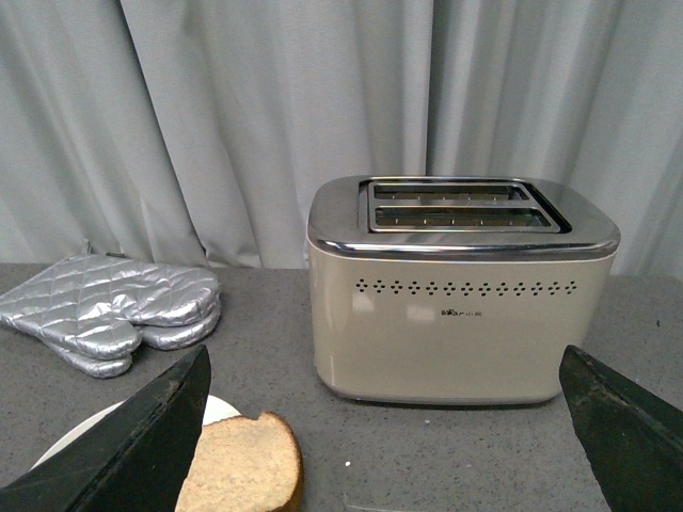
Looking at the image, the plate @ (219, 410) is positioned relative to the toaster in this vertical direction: down.
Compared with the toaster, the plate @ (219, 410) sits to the left in the photo.
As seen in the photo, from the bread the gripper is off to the right.
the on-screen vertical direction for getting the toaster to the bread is down
